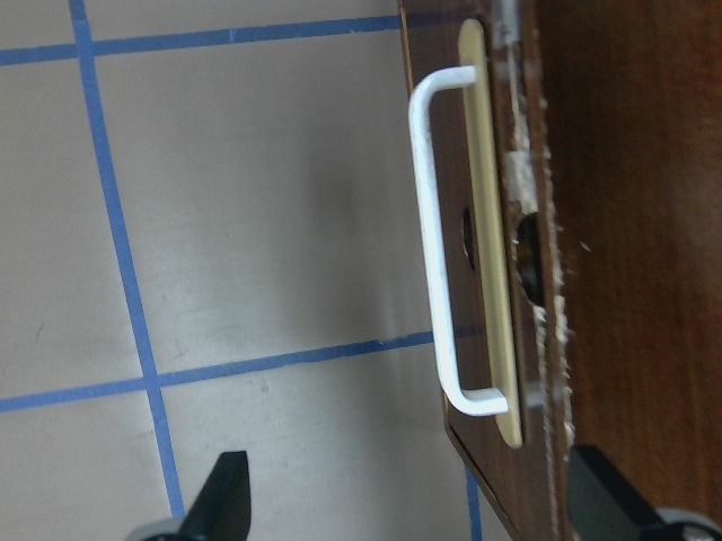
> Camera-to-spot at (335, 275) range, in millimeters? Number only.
406
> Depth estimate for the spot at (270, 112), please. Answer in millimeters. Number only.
380
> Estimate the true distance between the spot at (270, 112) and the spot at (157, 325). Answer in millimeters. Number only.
179
